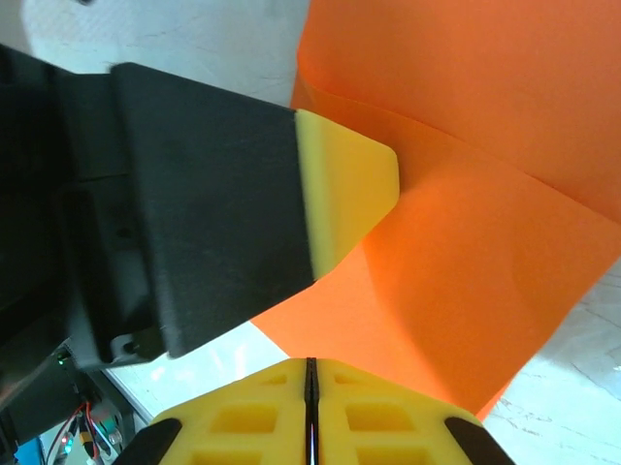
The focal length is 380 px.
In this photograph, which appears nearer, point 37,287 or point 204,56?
point 37,287

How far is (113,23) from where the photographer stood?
0.596 feet

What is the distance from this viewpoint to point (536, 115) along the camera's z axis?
0.268 feet

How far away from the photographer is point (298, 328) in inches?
5.98

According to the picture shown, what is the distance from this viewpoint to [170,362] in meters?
0.24

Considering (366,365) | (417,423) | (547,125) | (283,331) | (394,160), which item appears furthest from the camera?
(283,331)

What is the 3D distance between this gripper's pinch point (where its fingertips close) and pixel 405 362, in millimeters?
43

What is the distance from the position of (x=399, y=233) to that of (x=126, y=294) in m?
0.07

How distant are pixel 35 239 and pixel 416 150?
0.09m

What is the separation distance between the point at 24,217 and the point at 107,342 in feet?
0.10

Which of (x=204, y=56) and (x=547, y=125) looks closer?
(x=547, y=125)

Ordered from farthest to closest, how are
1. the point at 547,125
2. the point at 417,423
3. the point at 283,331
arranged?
the point at 283,331
the point at 547,125
the point at 417,423

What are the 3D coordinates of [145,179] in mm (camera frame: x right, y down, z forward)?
(-30, -10, 70)

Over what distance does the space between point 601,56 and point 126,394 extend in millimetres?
368

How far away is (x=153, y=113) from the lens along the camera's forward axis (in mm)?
69

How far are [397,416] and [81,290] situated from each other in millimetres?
67

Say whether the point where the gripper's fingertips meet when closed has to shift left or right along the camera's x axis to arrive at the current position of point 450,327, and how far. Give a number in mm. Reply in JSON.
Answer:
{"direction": "right", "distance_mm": 40}

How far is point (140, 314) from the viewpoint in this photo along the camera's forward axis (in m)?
0.08

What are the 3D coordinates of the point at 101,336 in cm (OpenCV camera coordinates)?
(-4.4, 2.2, 8.2)

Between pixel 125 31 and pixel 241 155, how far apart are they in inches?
5.92

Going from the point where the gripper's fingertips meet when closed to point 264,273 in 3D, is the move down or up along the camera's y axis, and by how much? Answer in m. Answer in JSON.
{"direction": "up", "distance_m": 0.027}

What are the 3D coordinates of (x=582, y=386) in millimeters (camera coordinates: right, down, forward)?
(66, 36, 90)

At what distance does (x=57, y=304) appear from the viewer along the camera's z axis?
0.259 feet

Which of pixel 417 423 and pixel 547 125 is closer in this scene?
pixel 417 423

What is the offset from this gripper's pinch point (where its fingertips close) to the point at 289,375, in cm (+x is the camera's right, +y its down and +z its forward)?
(-0.5, -0.6, -1.4)

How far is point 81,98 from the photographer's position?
0.07 metres

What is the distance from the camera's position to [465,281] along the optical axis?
0.335ft
